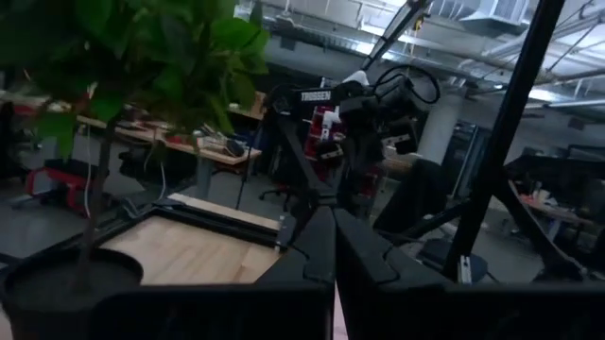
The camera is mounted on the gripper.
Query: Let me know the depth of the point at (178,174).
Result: Around 258.0 cm.
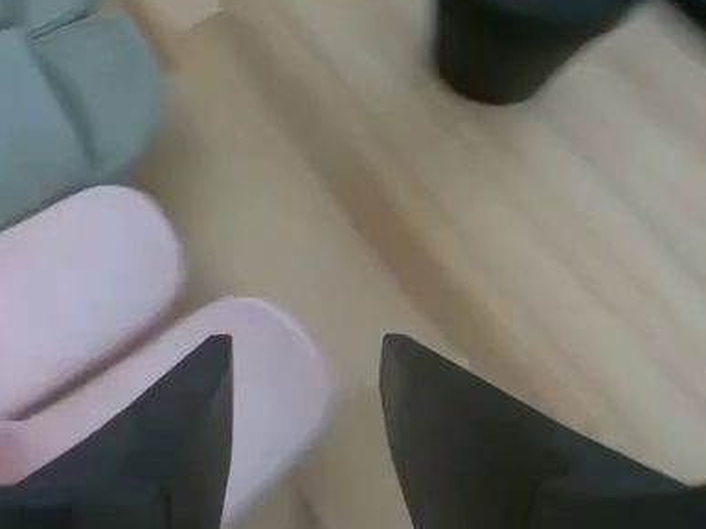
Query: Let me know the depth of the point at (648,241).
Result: Around 38.4 cm.
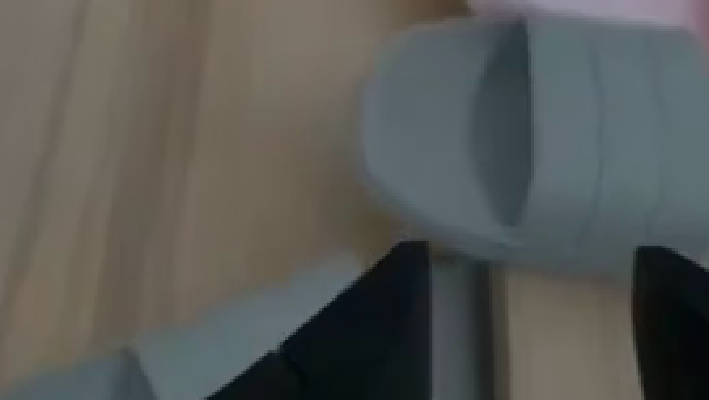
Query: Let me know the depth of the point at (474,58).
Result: Around 33.0 cm.
